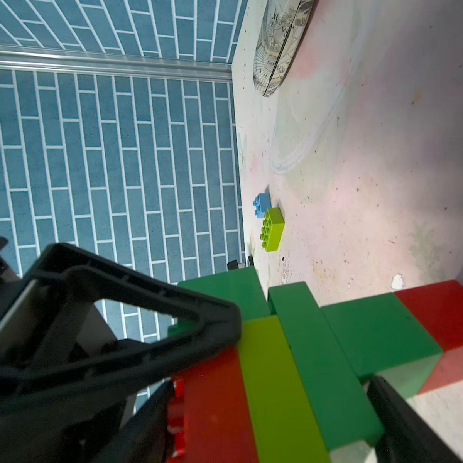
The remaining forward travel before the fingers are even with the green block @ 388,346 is 0.9 centimetres.
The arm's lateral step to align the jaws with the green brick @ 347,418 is 2.3 centimetres right.
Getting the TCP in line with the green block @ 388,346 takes 4.5 centimetres right and 1.0 centimetres up.
